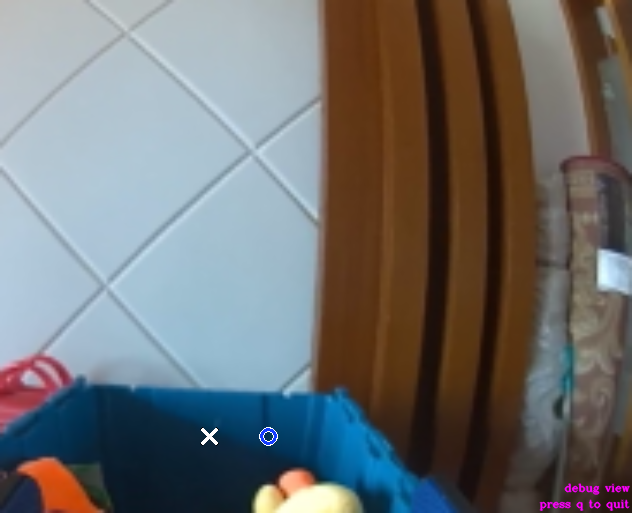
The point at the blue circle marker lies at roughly 62 cm from the camera.
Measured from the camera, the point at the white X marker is 60 cm away.
